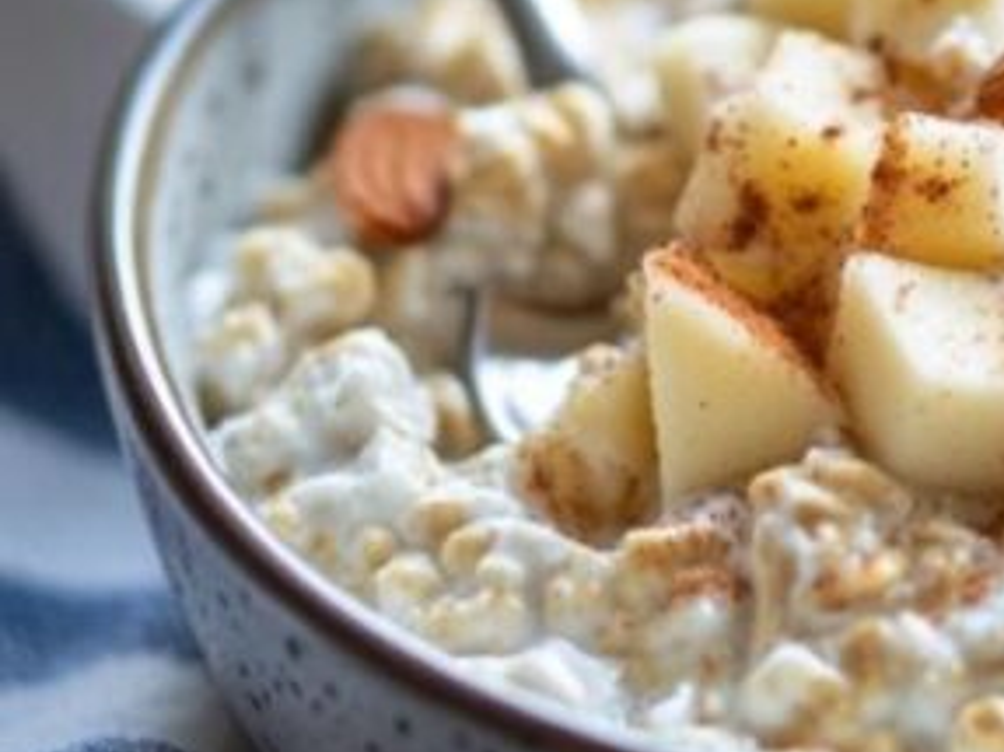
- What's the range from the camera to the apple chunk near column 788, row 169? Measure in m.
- Roughly 0.395 m.
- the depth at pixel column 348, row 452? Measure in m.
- Pixel column 348, row 452 sits about 0.396 m away.
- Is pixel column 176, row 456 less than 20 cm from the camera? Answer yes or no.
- No.
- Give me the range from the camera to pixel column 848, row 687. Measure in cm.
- 35.8 cm, roughly.
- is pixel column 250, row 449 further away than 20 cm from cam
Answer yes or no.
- Yes.
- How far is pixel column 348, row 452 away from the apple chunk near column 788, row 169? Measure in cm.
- That's roughly 3.9 cm.
